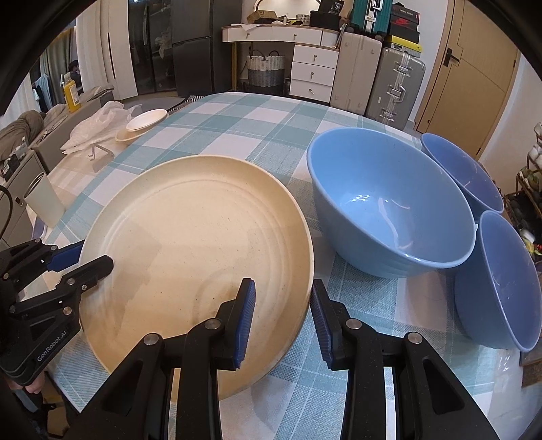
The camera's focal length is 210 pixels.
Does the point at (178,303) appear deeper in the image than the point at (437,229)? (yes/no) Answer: No.
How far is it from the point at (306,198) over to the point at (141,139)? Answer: 16.4 inches.
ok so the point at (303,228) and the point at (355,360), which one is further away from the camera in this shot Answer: The point at (303,228).
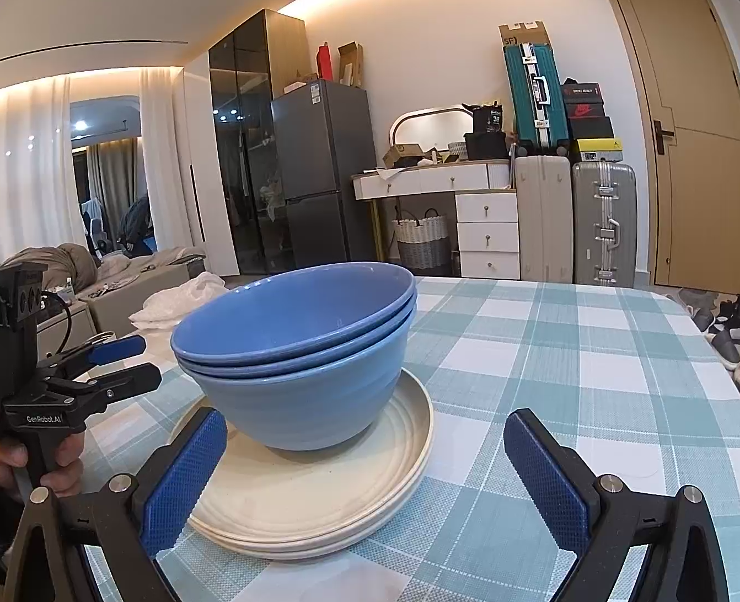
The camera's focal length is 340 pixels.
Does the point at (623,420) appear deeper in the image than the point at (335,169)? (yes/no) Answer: No.
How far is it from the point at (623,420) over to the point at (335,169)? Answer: 94.8 inches.
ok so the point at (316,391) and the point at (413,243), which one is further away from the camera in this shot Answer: The point at (413,243).
